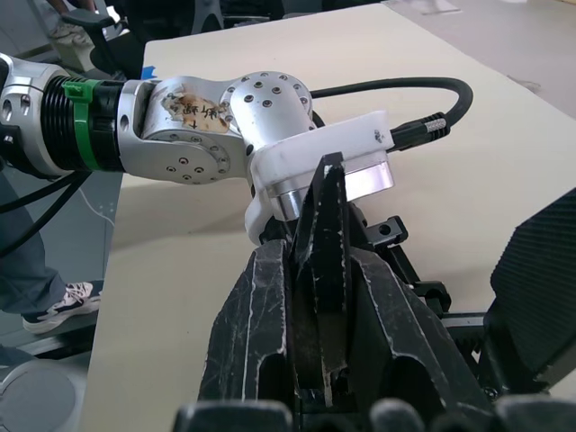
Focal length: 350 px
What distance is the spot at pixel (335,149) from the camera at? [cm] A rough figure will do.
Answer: 12 cm
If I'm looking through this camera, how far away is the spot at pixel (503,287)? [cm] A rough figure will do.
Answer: 9 cm
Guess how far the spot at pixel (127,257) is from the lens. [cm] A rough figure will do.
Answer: 24 cm
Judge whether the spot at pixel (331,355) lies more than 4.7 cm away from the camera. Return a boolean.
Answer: True
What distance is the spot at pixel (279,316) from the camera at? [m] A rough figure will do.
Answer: 0.06 m
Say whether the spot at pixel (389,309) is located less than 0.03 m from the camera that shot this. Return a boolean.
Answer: False
